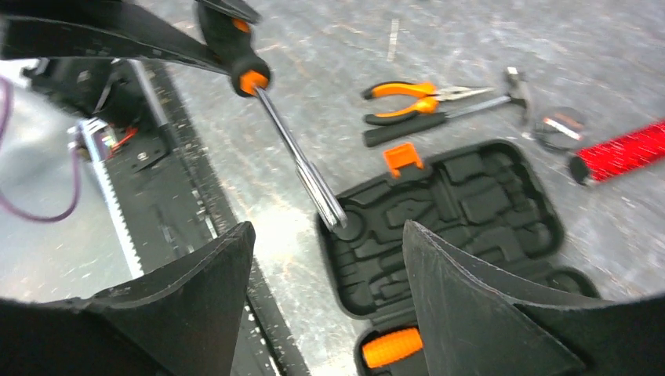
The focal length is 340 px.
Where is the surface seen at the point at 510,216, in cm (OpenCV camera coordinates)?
(20.3, 3.1, 38.1)

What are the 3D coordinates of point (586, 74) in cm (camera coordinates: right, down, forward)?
(31.6, -14.2, 41.5)

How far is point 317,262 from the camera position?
1.382 ft

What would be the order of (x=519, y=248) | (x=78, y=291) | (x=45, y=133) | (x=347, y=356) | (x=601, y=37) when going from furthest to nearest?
(x=45, y=133) > (x=78, y=291) > (x=601, y=37) > (x=347, y=356) > (x=519, y=248)

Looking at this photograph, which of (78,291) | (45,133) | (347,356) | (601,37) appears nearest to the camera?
(347,356)

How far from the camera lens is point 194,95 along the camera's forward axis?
1.689 feet

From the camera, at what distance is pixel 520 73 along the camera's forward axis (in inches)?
16.34

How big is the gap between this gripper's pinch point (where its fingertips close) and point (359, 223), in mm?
257

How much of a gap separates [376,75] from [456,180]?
0.186 metres

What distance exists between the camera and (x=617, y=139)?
1.204ft

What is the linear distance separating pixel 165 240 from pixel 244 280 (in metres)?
0.386

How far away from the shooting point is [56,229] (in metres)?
0.501

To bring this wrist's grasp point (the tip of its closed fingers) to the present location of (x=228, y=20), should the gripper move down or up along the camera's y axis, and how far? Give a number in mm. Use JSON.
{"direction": "up", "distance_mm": 119}

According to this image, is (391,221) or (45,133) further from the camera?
(45,133)

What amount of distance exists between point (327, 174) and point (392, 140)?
0.095m

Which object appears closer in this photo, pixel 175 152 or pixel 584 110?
pixel 584 110

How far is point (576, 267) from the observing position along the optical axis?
14.50 inches

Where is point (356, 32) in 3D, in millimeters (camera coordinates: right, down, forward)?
(37, -228, 489)

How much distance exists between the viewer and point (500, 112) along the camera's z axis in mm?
423

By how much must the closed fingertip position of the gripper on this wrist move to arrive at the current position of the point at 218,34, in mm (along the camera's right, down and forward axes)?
(-66, -111, 53)

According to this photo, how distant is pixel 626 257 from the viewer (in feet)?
1.188

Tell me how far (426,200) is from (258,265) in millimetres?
226

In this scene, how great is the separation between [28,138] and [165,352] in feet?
2.229

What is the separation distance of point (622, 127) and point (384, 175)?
0.933 feet

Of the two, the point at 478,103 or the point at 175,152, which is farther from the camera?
the point at 175,152

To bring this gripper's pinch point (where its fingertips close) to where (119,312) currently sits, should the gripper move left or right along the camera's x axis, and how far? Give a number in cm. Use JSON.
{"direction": "left", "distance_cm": 3.3}

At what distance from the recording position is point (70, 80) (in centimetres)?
39.2
